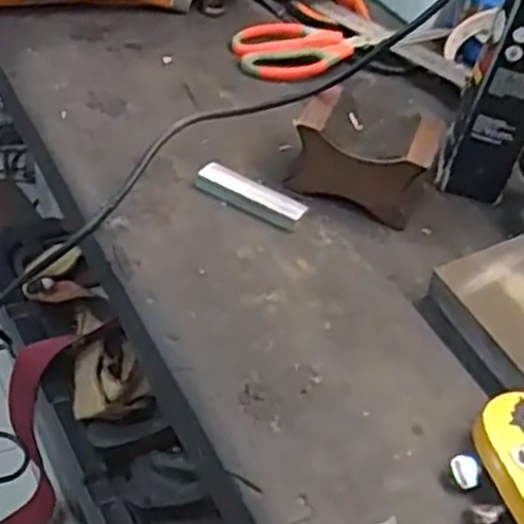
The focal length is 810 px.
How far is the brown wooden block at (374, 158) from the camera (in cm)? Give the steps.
Edges: (294, 120), (429, 170)
Actual size ~ 10.4 cm
Size in the image = sqrt((429 - 294)**2 + (170 - 120)**2) = 144 px
Depth = focal length * actual size / size in the image = 810 * 10.4 / 144 = 58.5 cm
